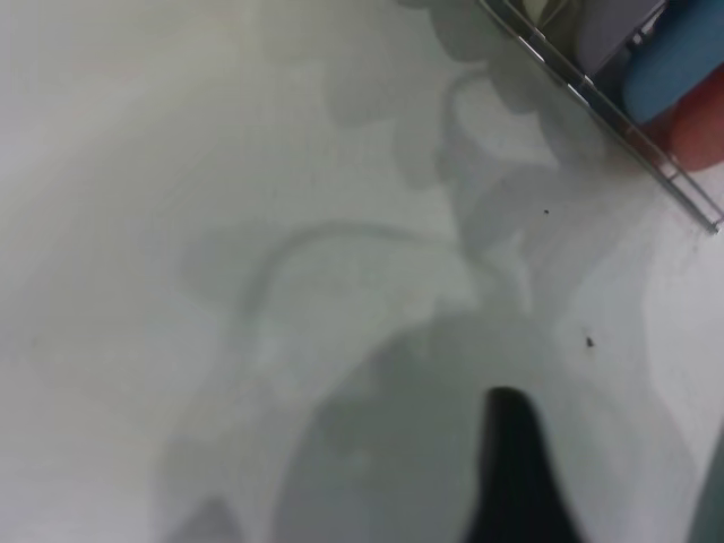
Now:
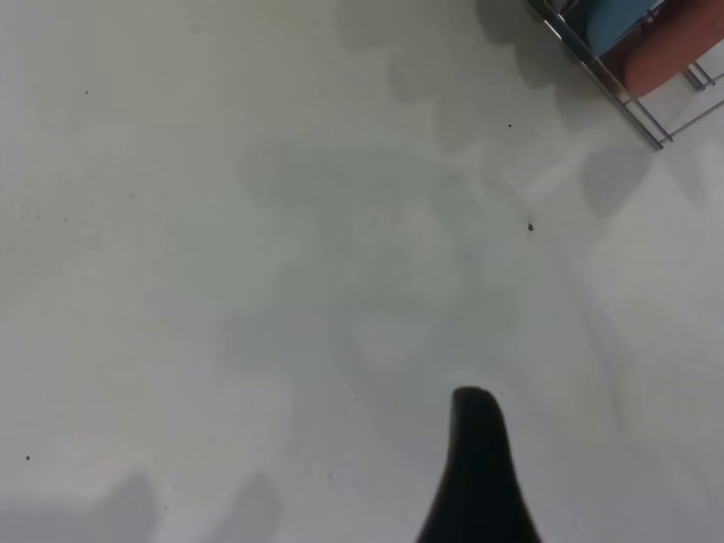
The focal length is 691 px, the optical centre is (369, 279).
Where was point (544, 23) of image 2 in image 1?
[567, 87]
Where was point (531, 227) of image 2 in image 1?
[590, 343]
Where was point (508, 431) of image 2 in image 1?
out of view
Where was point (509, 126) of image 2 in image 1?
[545, 212]
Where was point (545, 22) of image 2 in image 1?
[569, 85]
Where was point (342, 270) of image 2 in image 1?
[353, 432]
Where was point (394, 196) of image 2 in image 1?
[415, 314]
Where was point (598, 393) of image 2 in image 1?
out of view
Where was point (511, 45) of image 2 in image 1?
[534, 114]
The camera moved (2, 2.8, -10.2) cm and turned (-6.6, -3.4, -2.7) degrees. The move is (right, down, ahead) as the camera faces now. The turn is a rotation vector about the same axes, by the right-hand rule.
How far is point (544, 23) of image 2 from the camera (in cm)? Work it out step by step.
Same point in image 1: (567, 87)
Lens distortion: small
With the camera's turn undone = (567, 87) rotated by (6.6, 3.4, 2.7) degrees = (633, 4)
Shift in x = 633 - 544 = 89 px
Pixels from centre = 633 - 369 = 264 px
Depth = (focal length * move right - pixels from centre * move ahead) / shift = (691 * 2 - 264 * (-10.2)) / 89 = (1382 - (-2692.8)) / 89 = 4074.8 / 89 = 45.8 cm
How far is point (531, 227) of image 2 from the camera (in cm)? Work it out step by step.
Same point in image 1: (590, 343)
Lens distortion: small
With the camera's turn undone = (590, 343) rotated by (6.6, 3.4, 2.7) degrees = (633, 275)
Shift in x = 633 - 531 = 102 px
Pixels from centre = 633 - 369 = 264 px
Depth = (focal length * move right - pixels from centre * move ahead) / shift = (691 * 2 - 264 * (-10.2)) / 102 = (1382 - (-2692.8)) / 102 = 4074.8 / 102 = 39.9 cm
